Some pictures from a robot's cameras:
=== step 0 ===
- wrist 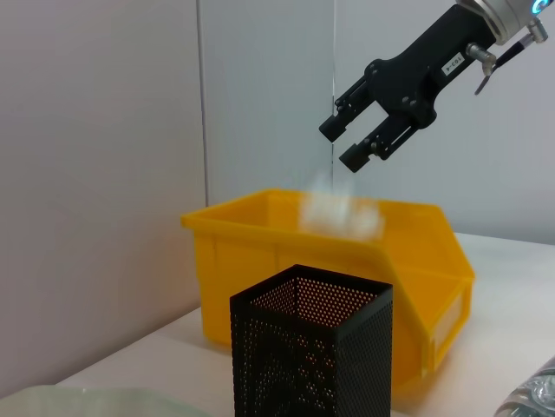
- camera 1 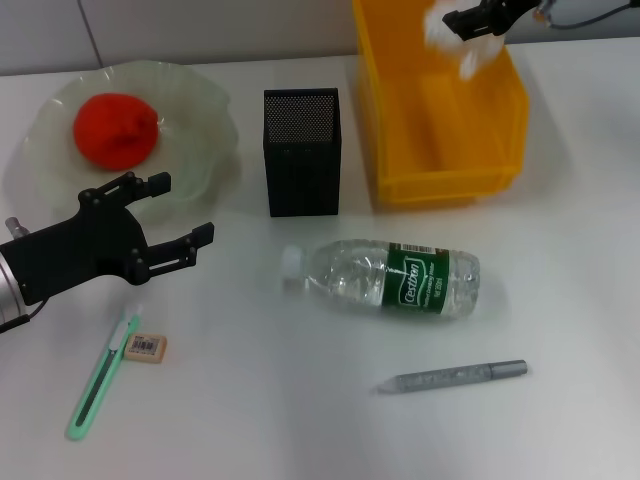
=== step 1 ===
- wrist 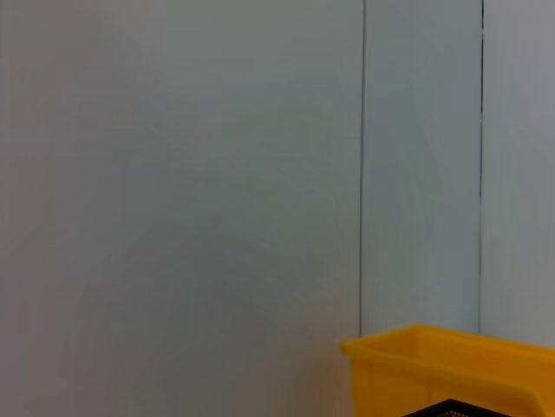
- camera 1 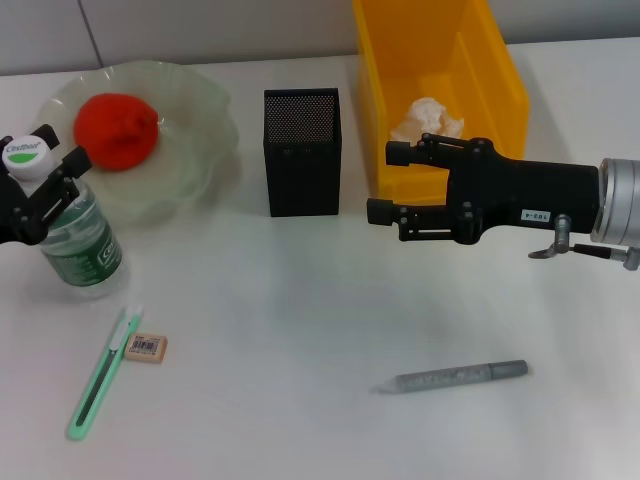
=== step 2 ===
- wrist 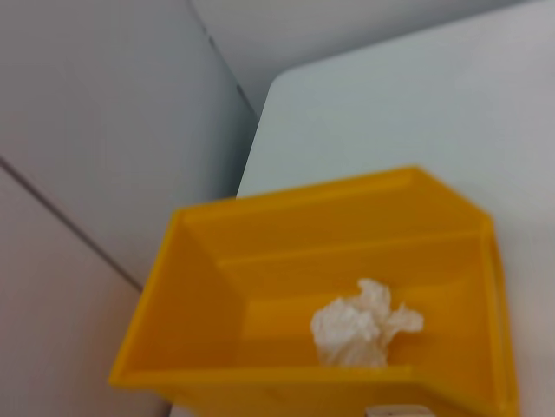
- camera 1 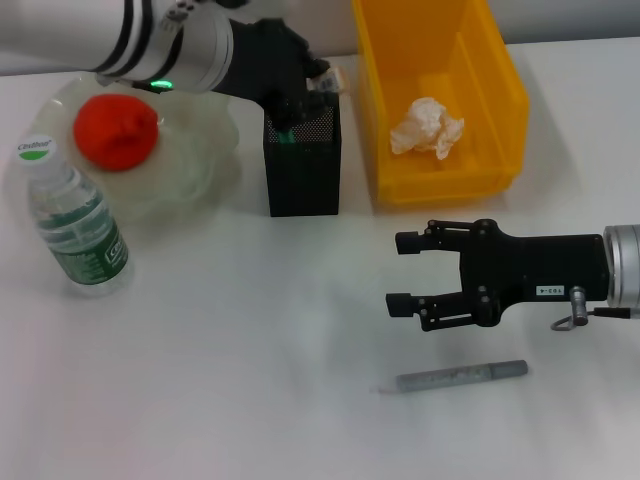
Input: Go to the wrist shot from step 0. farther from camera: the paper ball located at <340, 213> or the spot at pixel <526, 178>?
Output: the spot at pixel <526, 178>
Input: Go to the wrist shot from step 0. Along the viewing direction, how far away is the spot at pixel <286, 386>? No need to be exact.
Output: 282 millimetres
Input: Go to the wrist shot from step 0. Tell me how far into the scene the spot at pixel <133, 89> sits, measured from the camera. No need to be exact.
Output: 449 millimetres
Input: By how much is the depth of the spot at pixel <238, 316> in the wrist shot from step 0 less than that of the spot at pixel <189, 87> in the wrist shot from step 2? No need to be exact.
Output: 275 millimetres
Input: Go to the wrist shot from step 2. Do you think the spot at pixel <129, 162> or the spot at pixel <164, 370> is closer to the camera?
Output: the spot at pixel <164, 370>
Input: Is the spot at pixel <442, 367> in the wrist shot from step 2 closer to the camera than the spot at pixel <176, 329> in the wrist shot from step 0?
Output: yep
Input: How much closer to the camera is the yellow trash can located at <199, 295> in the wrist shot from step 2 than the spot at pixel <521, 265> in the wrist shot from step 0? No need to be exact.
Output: 283 millimetres
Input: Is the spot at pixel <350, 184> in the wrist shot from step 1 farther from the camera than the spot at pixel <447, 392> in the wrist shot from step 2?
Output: yep
